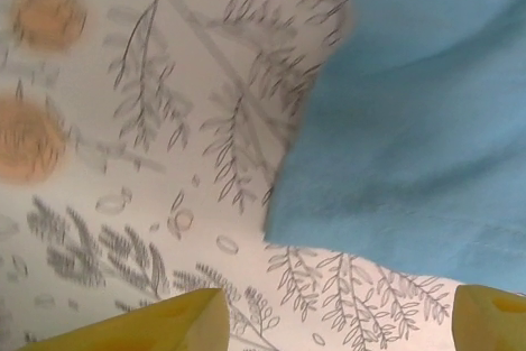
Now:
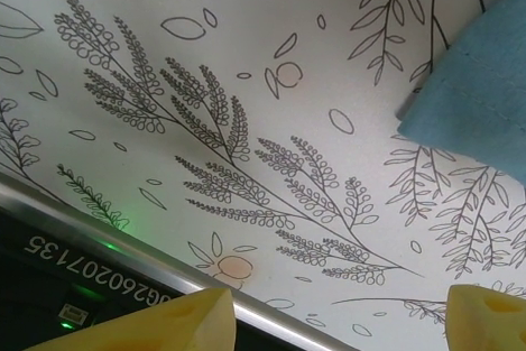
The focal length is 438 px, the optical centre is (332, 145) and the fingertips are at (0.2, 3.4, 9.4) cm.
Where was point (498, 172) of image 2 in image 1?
[351, 256]
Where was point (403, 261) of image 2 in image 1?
out of view
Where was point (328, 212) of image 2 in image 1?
[239, 323]
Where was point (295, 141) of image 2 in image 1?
[199, 268]
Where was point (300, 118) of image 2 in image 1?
[198, 249]
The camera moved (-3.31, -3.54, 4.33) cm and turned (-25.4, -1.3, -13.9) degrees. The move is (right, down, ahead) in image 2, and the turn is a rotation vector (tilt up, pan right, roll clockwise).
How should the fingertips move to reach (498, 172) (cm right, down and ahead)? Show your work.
Match in image 1: (351, 256)
Lens distortion: small
With the camera's turn undone = (351, 256) rotated by (25.4, 1.3, 13.9) degrees = (357, 63)
Shift in x = 357 − 498 = -141 px
Pixels from centre = 357 − 332 = 25 px
Depth = (focal length × move right − pixels from centre × move ahead) ÷ shift = (438 × (-3.31) − 25 × 4.33) ÷ (-141) = (-1449.78 − 108.25) ÷ (-141) = -1558.03 ÷ (-141) = 11.0 cm
Right of the camera = (x − centre x) × depth ÷ focal length = (498 − 332) × 11.0 ÷ 438 = 4.2 cm
Down from the camera = (y − centre y) × depth ÷ focal length = (172 − 145) × 11.0 ÷ 438 = 0.7 cm
From the fingertips = (right, down, depth) − fingertips = (4.2, 0.7, 11.0) − (0.2, 3.4, 9.4) = (4.0, -2.7, 1.6) cm
Between the fingers? no
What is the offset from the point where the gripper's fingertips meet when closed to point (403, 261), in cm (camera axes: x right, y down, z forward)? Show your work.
Match in image 1: out of view, so can't triangulate
Estimated depth ≈ 13.0 cm
Right of the camera = (x − centre x) × depth ÷ focal length = (403 − 332) × 13.0 ÷ 438 = 2.1 cm
Down from the camera = (y − centre y) × depth ÷ focal length = (261 − 145) × 13.0 ÷ 438 = 3.4 cm
From the fingertips = (right, down, depth) − fingertips = (2.1, 3.4, 13.0) − (0.2, 3.4, 9.4) = (1.9, 0.0, 3.6) cm
Between the fingers? no
